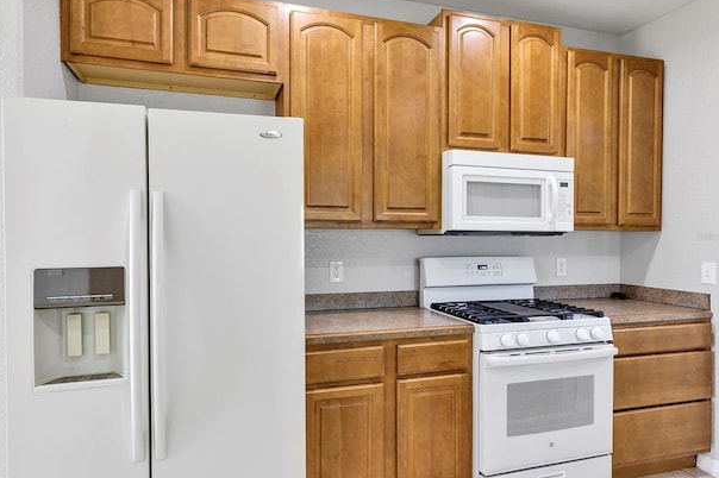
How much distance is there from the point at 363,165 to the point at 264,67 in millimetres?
668

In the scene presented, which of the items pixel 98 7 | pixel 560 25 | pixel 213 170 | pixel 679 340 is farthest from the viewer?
pixel 560 25

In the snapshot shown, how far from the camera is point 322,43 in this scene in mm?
2378

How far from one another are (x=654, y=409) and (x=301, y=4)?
2924 mm

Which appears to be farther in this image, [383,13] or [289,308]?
[383,13]

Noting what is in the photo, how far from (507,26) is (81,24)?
6.92ft

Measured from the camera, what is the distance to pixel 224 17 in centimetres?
224

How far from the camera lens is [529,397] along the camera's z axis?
2.28 m

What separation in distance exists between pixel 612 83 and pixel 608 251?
1.12 meters

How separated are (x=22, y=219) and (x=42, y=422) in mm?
663

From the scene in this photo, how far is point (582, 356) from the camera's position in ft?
7.64

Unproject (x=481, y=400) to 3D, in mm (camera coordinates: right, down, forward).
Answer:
(561, 742, 2226)

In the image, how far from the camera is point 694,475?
2720mm

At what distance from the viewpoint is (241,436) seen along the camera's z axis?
5.84 ft

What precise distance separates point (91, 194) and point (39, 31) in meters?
0.77

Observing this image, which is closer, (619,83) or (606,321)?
(606,321)

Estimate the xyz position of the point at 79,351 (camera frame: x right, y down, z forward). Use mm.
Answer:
(-933, 374, 1607)

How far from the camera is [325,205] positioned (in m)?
2.38

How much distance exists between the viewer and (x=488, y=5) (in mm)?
2874

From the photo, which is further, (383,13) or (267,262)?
(383,13)

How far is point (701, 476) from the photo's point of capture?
8.87 feet

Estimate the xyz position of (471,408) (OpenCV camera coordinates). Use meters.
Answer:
(0.53, 0.80, 2.27)

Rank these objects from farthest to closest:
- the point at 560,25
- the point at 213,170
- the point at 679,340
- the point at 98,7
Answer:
1. the point at 560,25
2. the point at 679,340
3. the point at 98,7
4. the point at 213,170
